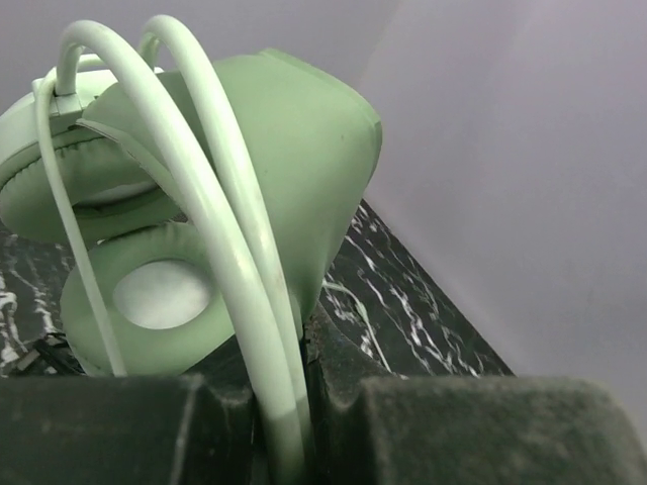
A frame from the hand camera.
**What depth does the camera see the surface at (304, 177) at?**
Its depth is about 0.103 m.

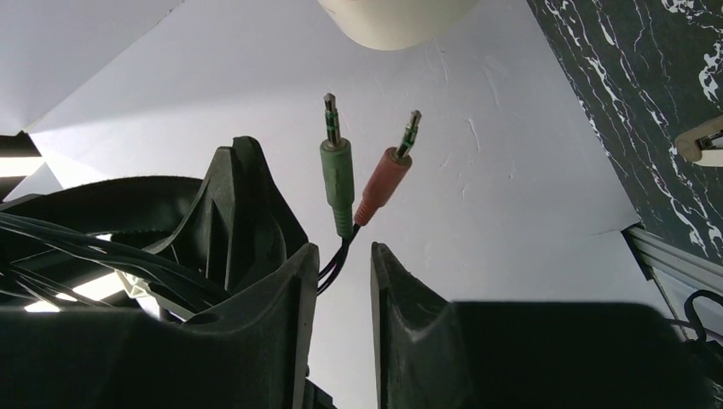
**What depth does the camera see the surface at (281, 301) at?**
Its depth is about 0.090 m.

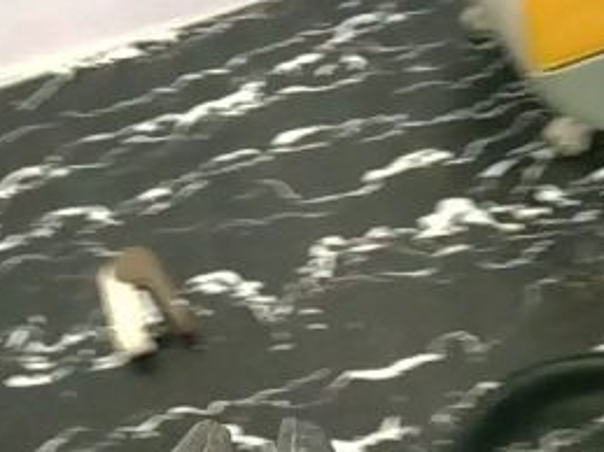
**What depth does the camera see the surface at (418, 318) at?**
Its depth is about 0.578 m.

